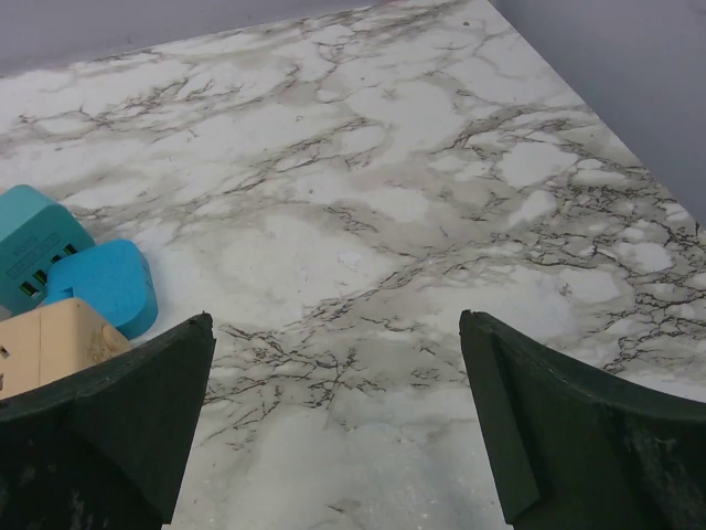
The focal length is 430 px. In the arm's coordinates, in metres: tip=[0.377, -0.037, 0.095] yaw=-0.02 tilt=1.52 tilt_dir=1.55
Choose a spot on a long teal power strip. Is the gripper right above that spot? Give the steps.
Long teal power strip: at (40, 232)
Spot straight below the gripper: (356, 408)
Offset right in the image ≈ -0.178 m
Offset up in the image ≈ 0.091 m
Image right, in the arm's axes = (cos(yaw), sin(yaw)) = (cos(-0.02), sin(-0.02)) = (1.000, -0.020)
Image up, in the arm's axes = (-sin(yaw), cos(yaw)) = (0.020, 1.000)
Move = offset right × image right + offset up × image up = -0.178 × (1.000, -0.020) + 0.091 × (0.020, 1.000) = (-0.176, 0.095) m
Goal = tip + move = (0.377, -0.037) + (-0.176, 0.095) = (0.201, 0.058) m
Distance to move = √((-0.176)² + 0.095²) = 0.200 m
Lined up (within 0.02 m)? 0.200 ≥ 0.02, so no
